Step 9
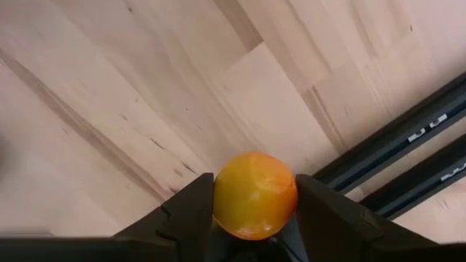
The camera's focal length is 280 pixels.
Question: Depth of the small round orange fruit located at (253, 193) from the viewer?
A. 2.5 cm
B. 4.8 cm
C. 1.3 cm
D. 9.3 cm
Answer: D

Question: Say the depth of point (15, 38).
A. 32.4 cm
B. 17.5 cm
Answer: B

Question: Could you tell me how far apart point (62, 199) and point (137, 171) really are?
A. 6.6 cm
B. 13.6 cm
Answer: A

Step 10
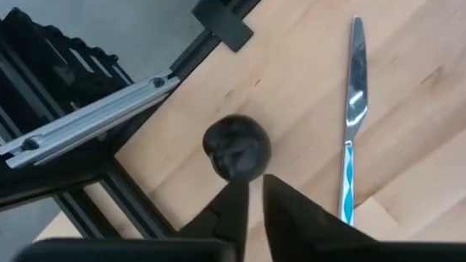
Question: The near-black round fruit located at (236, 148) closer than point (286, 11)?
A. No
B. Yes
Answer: B

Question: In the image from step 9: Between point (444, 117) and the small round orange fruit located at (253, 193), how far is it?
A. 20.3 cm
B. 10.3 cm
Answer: A

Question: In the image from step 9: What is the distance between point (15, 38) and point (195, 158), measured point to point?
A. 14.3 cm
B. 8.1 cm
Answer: A

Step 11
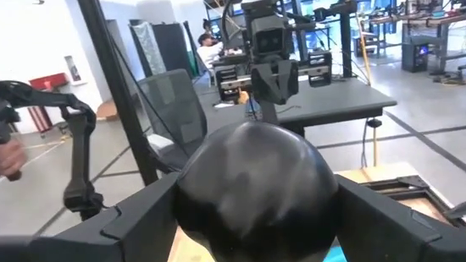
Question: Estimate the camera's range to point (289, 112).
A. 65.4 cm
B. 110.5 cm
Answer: B

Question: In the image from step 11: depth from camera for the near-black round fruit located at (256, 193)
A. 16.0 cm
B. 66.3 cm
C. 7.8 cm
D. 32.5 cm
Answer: C

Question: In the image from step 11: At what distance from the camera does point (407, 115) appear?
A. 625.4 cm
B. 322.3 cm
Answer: B

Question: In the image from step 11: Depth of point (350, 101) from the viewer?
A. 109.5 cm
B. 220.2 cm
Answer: A

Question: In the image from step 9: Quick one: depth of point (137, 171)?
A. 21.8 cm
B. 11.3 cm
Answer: A

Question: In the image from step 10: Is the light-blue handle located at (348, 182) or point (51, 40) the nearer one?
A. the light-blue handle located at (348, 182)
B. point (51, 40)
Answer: A

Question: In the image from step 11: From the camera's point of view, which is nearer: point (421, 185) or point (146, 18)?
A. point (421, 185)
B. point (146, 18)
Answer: A

